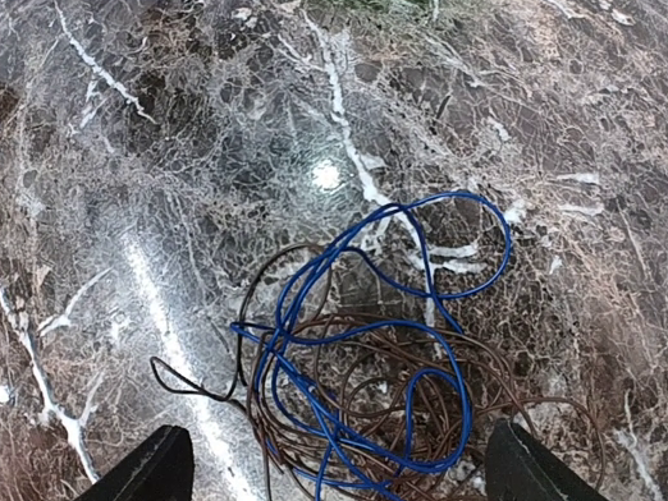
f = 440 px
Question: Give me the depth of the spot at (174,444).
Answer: 8.7 cm

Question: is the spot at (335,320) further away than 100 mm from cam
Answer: Yes

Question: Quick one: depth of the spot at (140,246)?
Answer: 23.3 cm

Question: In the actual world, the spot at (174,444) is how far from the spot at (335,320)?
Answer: 10.3 cm

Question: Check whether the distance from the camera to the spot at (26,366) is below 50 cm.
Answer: Yes

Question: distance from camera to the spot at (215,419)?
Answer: 19.6 cm

